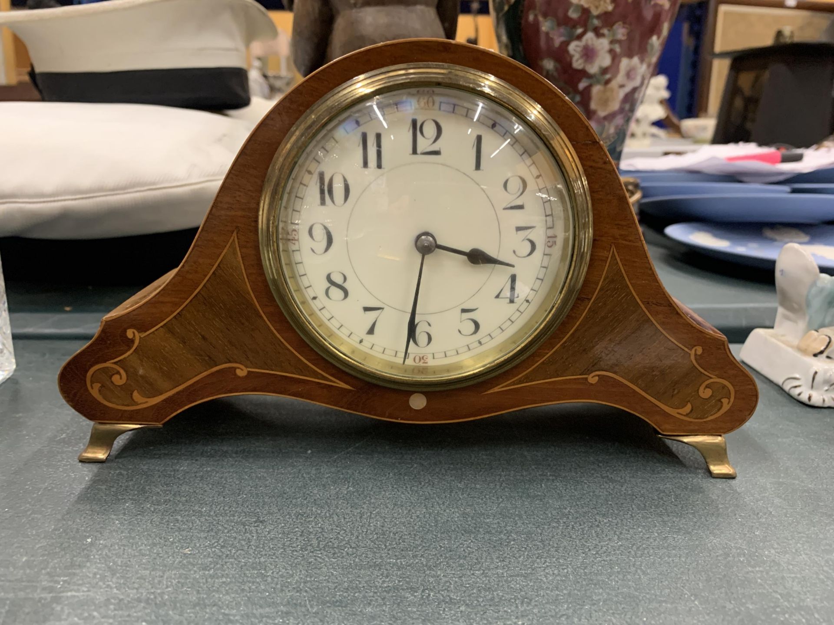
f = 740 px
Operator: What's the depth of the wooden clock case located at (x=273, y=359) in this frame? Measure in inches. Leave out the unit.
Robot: 10.6
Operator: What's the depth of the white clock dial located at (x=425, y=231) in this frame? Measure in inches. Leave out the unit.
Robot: 10.2
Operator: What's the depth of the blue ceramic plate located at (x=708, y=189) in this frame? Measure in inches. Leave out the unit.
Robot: 19.6
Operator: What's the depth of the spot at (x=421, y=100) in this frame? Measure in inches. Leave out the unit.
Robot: 9.9
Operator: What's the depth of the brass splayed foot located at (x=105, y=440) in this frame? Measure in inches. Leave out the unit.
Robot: 10.8
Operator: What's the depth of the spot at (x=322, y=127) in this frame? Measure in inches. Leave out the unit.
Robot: 9.9
